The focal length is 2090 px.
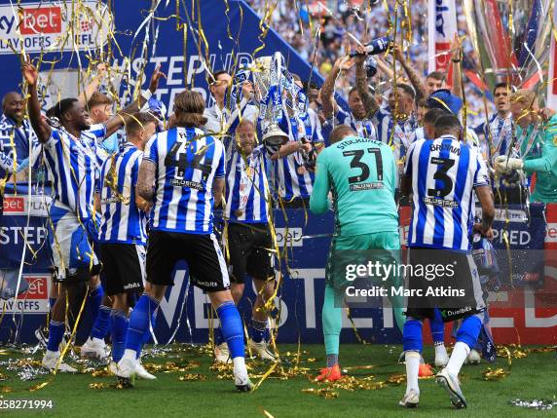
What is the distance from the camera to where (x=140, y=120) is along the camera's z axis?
16220mm

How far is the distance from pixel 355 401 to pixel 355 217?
7.27ft

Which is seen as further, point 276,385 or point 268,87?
point 268,87

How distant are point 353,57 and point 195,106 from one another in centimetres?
468

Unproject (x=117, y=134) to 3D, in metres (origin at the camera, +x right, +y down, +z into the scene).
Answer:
(-1.61, -0.74, 20.86)

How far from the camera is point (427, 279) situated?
14.2m

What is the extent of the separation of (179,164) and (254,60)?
11.2ft

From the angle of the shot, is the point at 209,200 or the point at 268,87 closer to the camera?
the point at 209,200

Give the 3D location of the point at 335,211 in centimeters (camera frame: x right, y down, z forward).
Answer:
(43, 2, 1590)

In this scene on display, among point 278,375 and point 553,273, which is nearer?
point 278,375

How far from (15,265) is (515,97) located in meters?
4.83

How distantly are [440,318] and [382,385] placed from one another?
0.63 meters

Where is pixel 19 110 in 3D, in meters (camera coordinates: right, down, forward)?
(-2.45, -0.93, 19.80)

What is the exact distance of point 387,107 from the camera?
71.9 ft

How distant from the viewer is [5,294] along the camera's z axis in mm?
19002

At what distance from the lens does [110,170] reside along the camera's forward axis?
53.9 ft

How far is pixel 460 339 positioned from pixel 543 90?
377 inches

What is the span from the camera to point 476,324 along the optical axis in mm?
13593

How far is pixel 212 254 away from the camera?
47.5 ft

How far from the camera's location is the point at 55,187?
16611 millimetres

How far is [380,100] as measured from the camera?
22.5 metres
